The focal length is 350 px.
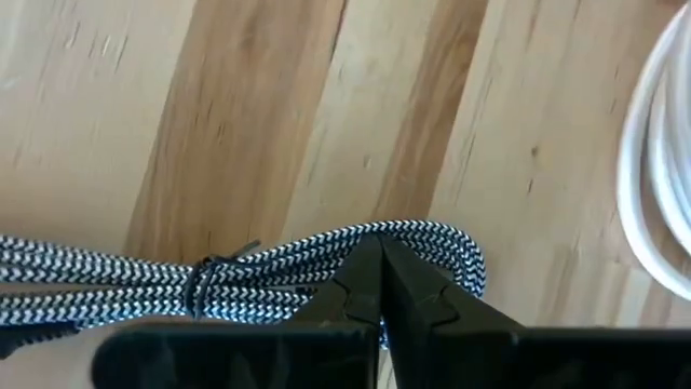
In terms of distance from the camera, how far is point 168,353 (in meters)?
0.034

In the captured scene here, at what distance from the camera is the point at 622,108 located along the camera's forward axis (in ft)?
0.400

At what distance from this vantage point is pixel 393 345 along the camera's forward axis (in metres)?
0.086

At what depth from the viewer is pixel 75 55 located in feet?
0.330

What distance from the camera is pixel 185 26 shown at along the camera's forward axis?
0.104 metres

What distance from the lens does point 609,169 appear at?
0.401 feet

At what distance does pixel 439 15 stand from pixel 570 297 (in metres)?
0.107

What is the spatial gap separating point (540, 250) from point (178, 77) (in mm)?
130

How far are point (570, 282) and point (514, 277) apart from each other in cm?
2.2

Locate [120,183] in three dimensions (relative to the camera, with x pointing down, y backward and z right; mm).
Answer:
(-5, -104, -68)

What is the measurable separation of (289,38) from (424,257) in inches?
3.14

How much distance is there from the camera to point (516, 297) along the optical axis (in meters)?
0.120

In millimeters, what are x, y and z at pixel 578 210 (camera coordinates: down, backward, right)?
(4, -122, 81)

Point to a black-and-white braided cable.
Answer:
(271, 275)

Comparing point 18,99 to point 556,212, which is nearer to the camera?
point 18,99

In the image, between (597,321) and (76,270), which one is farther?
(597,321)

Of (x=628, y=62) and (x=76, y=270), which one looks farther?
(x=628, y=62)

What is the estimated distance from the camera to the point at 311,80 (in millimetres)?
109
